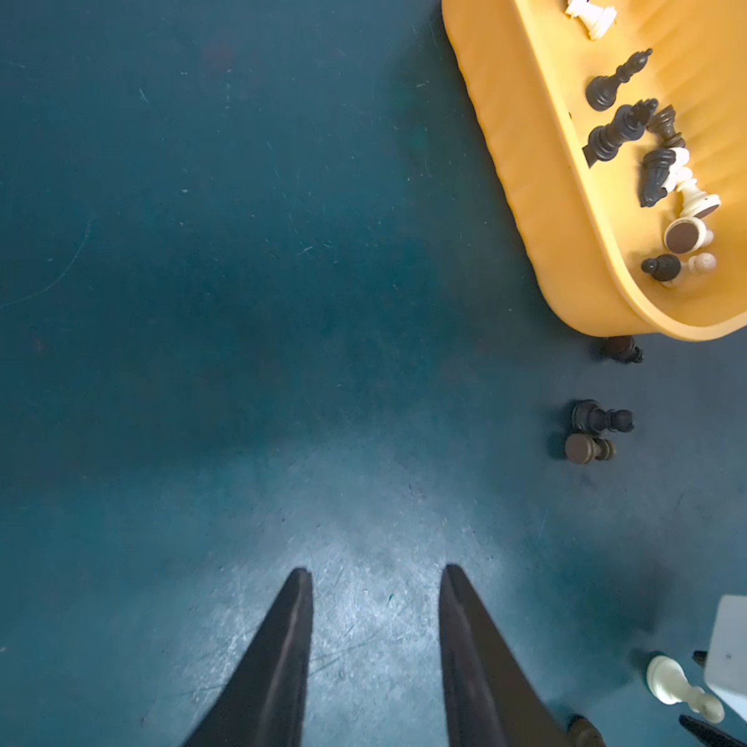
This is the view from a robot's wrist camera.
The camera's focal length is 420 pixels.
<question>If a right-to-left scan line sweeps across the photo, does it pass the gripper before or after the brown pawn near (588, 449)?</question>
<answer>After</answer>
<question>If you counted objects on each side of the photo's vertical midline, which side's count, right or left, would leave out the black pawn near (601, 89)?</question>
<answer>Left</answer>
